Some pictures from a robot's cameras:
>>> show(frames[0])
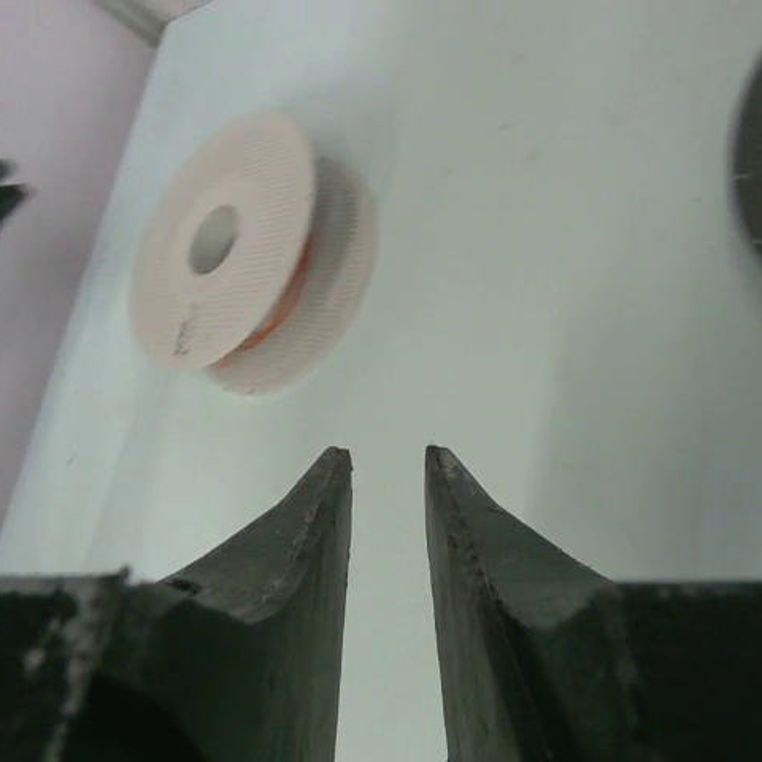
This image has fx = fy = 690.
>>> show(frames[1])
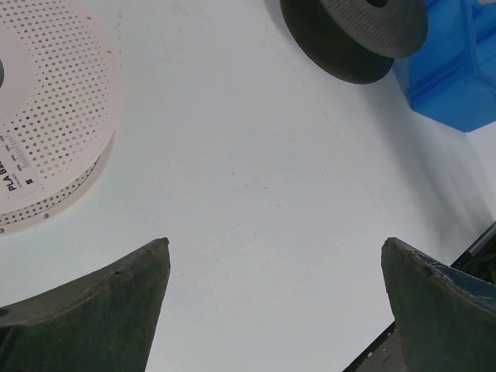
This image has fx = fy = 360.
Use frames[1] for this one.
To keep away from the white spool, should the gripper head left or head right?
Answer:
Right.
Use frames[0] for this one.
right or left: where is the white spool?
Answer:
Left.
